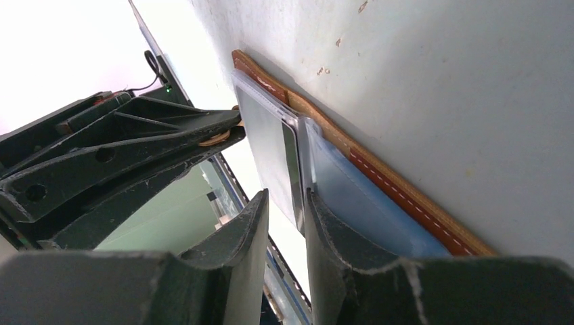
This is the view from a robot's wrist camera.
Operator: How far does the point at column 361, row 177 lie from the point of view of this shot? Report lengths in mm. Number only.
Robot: 102
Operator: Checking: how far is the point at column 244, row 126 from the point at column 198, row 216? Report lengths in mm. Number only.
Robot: 1898
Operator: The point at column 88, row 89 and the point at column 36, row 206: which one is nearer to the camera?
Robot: point at column 36, row 206
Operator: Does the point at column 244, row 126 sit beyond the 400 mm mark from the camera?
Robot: no
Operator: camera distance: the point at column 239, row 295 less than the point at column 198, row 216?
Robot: yes
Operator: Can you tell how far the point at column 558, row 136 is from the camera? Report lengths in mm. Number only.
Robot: 47
